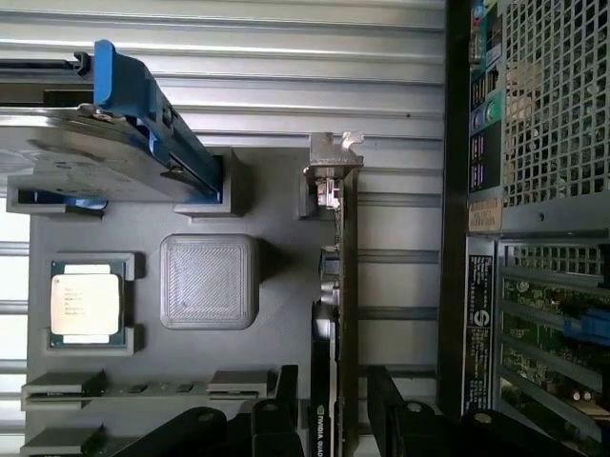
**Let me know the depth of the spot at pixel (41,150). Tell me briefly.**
0.129 metres from the camera.

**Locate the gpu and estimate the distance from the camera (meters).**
(336,285), 0.179 metres

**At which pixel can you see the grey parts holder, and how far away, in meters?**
(276,315), 0.252 metres

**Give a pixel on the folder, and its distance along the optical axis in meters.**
The camera can't see the folder from here.

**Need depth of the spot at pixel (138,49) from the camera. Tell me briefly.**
Maybe 0.261 metres.

